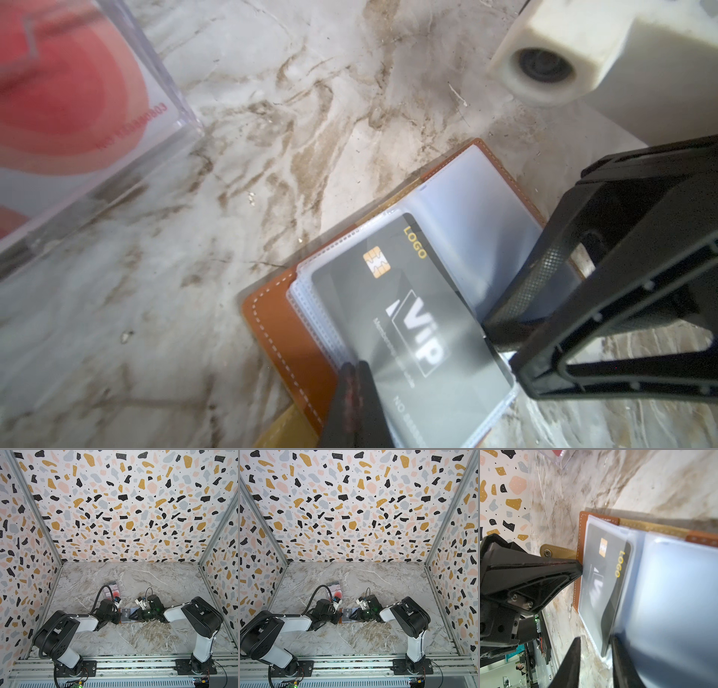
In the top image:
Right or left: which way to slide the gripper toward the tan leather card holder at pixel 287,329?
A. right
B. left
B
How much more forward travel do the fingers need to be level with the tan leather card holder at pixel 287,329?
12 mm
